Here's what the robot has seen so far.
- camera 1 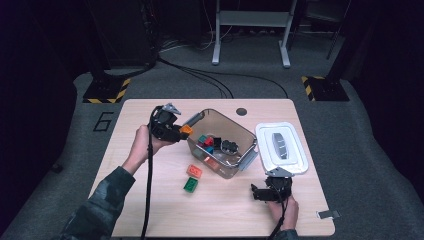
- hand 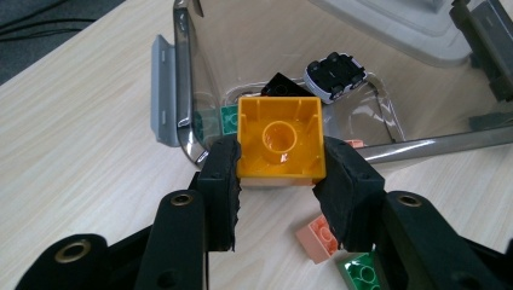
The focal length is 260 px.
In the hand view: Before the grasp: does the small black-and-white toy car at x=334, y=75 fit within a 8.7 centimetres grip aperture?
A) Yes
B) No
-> A)
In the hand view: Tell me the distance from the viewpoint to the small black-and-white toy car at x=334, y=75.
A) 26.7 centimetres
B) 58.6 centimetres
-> A)
